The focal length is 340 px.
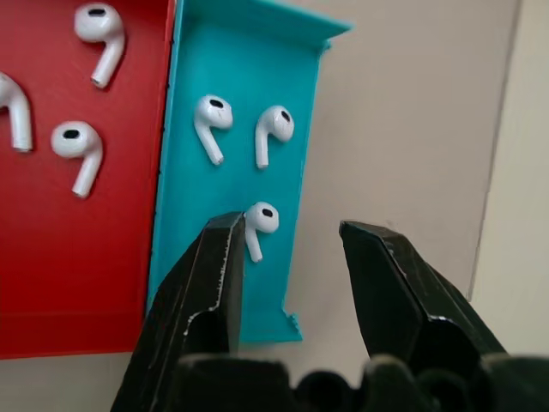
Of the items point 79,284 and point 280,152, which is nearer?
point 79,284

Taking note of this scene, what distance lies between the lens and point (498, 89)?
236 millimetres

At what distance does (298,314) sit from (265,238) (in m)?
0.049

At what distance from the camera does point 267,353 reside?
187mm

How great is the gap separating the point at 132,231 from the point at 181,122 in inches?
2.16

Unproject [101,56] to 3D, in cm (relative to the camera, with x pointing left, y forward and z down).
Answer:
(7.1, 14.1, -6.3)

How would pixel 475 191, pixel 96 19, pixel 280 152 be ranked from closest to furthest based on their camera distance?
pixel 96 19
pixel 280 152
pixel 475 191

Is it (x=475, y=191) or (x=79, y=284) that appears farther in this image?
(x=475, y=191)

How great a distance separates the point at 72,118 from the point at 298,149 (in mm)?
106

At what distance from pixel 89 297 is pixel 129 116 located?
0.084 metres

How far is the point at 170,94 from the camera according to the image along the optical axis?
127 millimetres

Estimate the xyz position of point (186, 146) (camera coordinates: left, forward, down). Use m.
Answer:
(0.039, 0.157, -0.028)

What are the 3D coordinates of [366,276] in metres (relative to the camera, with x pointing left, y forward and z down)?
(-0.024, 0.085, 0.018)

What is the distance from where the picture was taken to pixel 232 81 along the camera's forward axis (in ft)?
0.528

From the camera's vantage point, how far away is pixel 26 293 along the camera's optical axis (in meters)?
0.143

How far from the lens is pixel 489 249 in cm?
25.0

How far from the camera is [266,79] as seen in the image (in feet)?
0.548

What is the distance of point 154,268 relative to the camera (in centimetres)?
13.8

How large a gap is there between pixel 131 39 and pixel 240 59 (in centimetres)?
4.8

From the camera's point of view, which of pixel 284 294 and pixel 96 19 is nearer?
pixel 96 19

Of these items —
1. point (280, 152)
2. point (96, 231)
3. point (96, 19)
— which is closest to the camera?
point (96, 19)

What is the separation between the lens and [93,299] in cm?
15.2

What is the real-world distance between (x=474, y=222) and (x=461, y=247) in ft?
0.068
